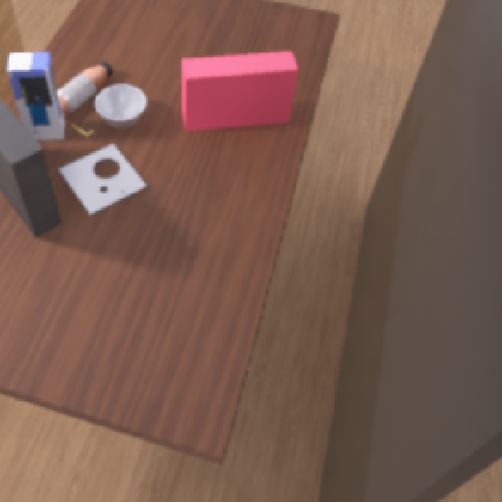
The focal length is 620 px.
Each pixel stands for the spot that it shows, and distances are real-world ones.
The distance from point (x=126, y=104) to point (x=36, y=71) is 21 centimetres.
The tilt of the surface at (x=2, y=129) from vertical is 90 degrees.
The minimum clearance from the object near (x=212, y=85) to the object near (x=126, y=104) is 7 centimetres.
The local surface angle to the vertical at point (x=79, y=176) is 90 degrees.
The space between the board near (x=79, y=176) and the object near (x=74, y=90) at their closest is 10 centimetres.
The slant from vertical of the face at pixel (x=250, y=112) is 0 degrees.
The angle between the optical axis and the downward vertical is 33 degrees.
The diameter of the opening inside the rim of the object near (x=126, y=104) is 8 centimetres.
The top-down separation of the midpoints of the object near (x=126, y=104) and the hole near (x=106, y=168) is 13 centimetres.
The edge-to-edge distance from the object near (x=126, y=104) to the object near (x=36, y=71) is 6 centimetres.
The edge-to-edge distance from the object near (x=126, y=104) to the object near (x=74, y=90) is 3 centimetres.
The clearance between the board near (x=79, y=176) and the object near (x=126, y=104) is 3 centimetres.
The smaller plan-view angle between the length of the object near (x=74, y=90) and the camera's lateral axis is 57 degrees.
